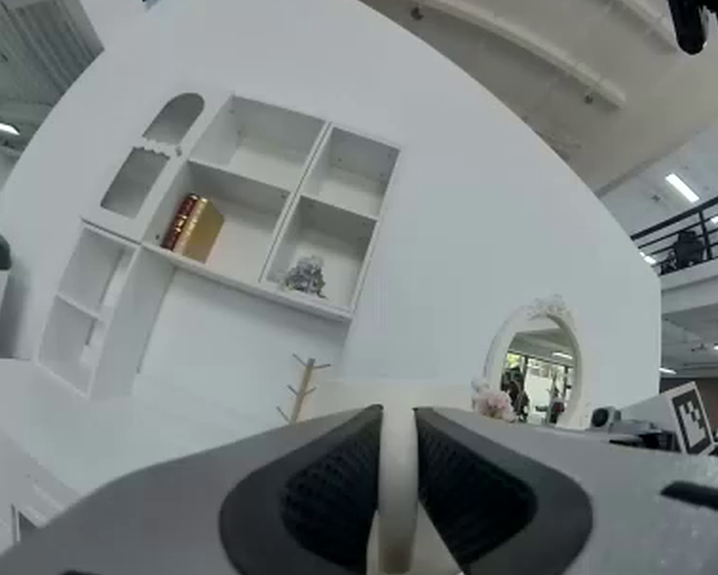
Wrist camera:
[request] how far between pixel (464, 120) and the cup at (394, 482)
Answer in feet. Number only.
[reply] 6
[request] How far does the camera sit from pixel (215, 35)? Answer in feet. Number only.
[reply] 4
[request] Please tell me the depth of pixel (464, 120) as seen from the camera. Answer in feet. Number only.
[reply] 4
[request] Pixel (310, 38) and the cup at (394, 482): which of them is farther from the lens?
[reply] pixel (310, 38)
[request] Estimate the distance between the camera and pixel (373, 73). Answer in feet. Number only.
[reply] 4
[request] pixel (570, 129) or pixel (589, 63) nearer to camera
[reply] pixel (589, 63)
[request] How far back from the lens is pixel (228, 389)? Answer in feet. Number only.
[reply] 3
